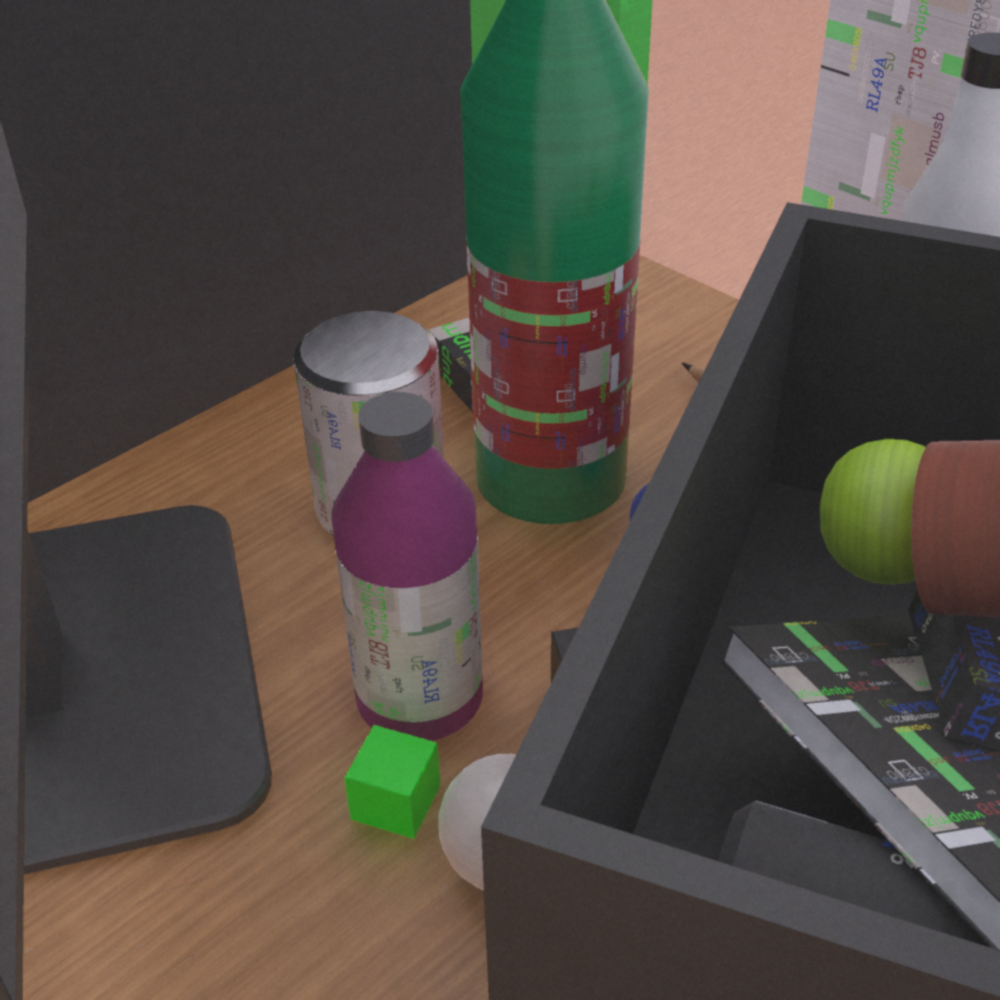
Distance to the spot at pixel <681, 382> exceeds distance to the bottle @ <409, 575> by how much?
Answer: ~11.3 inches
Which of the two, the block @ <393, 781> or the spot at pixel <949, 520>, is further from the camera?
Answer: the block @ <393, 781>
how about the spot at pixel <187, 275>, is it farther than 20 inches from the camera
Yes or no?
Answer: yes
